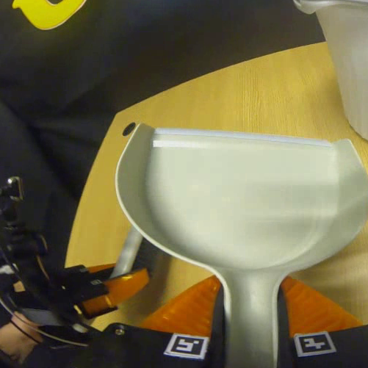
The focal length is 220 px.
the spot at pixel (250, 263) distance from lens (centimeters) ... 15.1
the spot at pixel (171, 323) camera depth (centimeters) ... 8.7
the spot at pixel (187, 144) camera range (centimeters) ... 20.7
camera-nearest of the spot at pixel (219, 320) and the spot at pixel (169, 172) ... spot at pixel (219, 320)
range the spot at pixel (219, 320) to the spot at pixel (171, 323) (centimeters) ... 2.4
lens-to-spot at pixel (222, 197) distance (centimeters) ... 18.6
